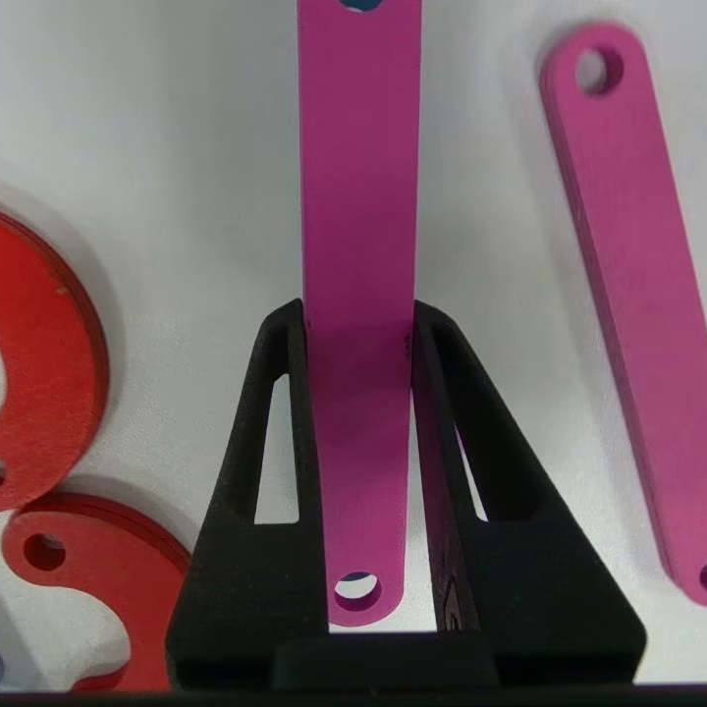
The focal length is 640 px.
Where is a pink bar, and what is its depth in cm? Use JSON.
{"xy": [358, 294], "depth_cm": 11.3}
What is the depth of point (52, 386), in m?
0.134
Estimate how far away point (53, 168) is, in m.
0.130
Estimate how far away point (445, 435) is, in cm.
9.2
